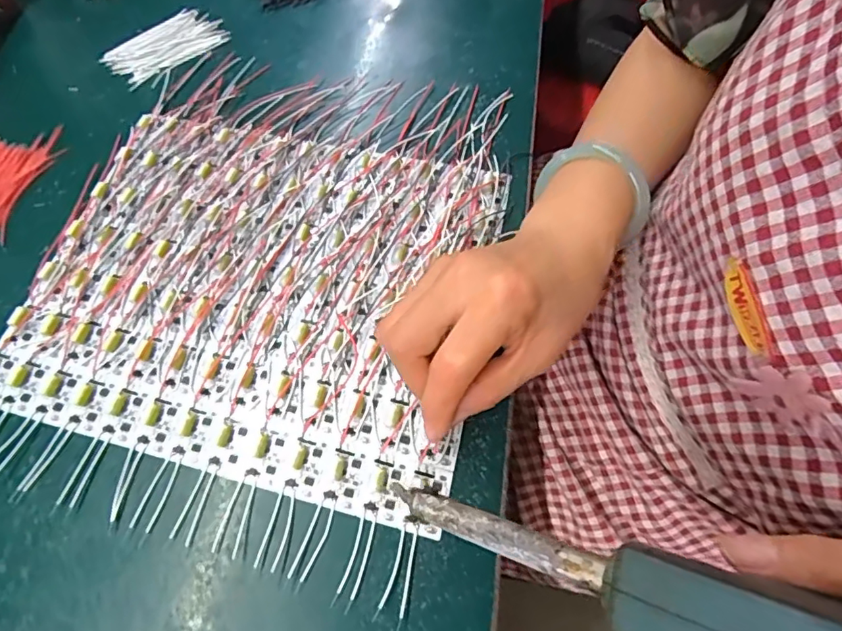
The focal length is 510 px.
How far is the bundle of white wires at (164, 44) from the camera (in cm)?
44.9
